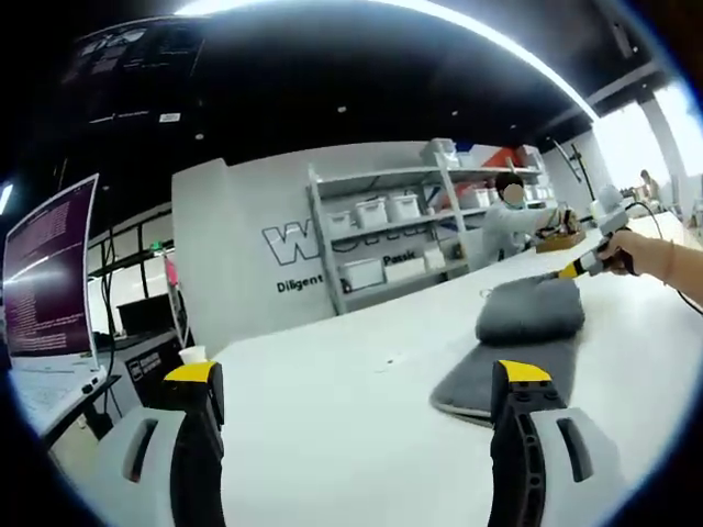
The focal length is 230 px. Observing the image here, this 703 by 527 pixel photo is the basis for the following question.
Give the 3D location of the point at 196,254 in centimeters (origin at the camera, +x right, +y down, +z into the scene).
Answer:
(-182.8, -10.0, 222.0)

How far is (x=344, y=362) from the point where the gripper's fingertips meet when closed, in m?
0.351

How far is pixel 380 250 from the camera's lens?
2833mm

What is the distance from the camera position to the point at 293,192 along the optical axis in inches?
104.86

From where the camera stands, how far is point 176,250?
2.129m

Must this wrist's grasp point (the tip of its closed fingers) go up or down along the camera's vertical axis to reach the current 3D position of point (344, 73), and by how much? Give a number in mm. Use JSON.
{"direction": "up", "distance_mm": 1866}

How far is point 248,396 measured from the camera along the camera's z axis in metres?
0.337

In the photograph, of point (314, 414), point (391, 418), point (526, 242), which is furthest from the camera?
point (526, 242)

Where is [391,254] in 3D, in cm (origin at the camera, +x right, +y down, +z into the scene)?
(44.5, -10.8, 286.1)

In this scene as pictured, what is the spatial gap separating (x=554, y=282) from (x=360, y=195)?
106.15 inches

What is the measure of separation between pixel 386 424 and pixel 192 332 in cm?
273.1

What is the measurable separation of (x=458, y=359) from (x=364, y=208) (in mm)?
1954

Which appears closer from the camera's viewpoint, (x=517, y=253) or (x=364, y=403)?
(x=364, y=403)

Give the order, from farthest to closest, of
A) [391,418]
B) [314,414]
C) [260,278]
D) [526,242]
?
[260,278], [526,242], [314,414], [391,418]

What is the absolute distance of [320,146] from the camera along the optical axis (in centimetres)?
281.8

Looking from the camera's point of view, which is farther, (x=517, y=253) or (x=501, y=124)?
(x=501, y=124)

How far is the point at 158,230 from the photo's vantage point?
2565mm

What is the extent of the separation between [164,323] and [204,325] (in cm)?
92.8

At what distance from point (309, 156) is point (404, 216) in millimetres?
1513

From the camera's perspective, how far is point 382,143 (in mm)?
3035

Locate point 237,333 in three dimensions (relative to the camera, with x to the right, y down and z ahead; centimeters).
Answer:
(-132.2, 79.0, 229.7)

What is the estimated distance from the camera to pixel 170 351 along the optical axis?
1.768 metres

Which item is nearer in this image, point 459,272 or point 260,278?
point 260,278

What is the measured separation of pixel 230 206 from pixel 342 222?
135.8 cm

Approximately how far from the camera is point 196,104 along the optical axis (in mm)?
1388

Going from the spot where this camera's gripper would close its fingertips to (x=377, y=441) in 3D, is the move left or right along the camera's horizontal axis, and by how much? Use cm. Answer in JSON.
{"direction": "right", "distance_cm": 2.5}

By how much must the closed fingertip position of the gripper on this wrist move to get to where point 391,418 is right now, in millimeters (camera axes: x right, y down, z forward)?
(44, 129, 98)
